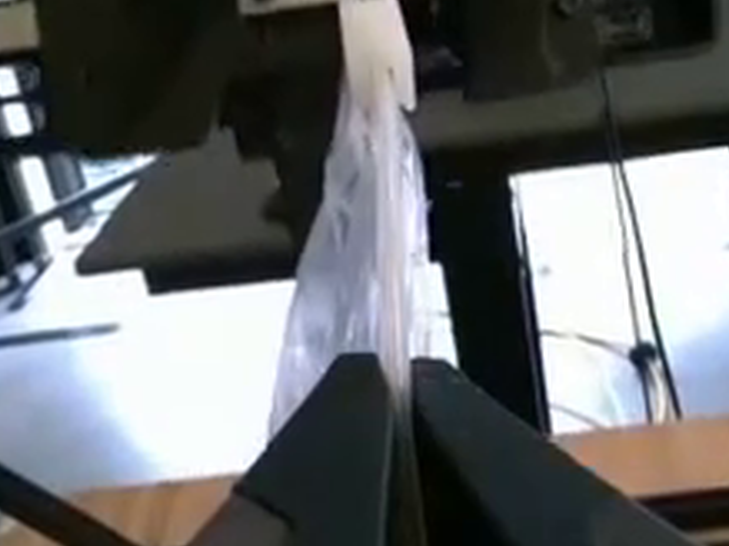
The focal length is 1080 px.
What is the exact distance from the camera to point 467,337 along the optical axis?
1.076 metres

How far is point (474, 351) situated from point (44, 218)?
8.121 ft

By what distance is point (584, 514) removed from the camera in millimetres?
73

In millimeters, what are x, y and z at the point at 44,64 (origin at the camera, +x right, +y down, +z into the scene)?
(-63, -41, 204)

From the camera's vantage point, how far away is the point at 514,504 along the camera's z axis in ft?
0.241

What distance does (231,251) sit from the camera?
1.045 meters

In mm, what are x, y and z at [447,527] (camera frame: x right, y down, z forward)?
(6, 19, 84)

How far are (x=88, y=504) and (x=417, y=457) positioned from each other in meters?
0.906

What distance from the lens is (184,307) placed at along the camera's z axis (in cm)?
311.7

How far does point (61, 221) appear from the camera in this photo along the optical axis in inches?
138.33

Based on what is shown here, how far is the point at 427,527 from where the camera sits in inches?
3.52

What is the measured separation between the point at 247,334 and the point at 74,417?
0.511 m

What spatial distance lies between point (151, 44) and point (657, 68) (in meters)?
0.919

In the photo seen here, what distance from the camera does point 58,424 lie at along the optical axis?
103.82 inches

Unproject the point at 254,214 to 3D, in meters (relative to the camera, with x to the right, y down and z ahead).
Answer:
(-0.114, -0.060, 1.092)

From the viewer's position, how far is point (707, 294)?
2.658 meters

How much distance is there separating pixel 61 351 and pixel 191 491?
218.9 cm
